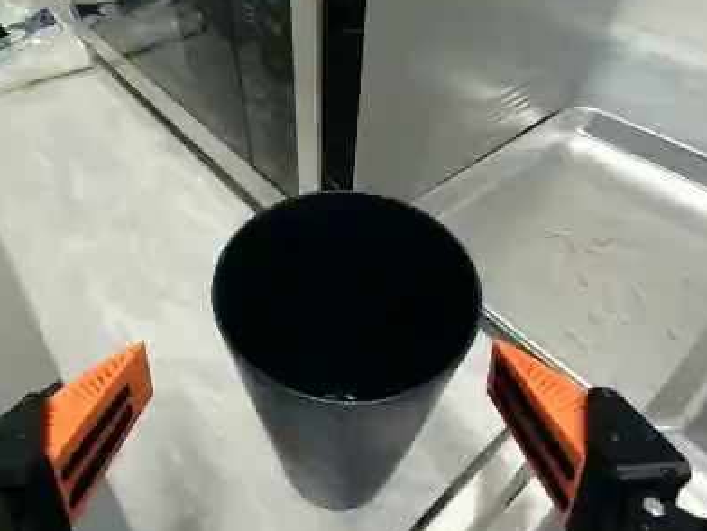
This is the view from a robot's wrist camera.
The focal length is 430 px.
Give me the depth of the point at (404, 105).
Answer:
27.8 centimeters
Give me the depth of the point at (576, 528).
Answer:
12.7 centimeters
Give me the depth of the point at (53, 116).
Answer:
49.3 centimeters
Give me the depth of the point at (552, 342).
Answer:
32.2 centimeters
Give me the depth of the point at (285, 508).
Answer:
25.1 centimeters
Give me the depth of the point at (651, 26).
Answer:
46.5 centimeters
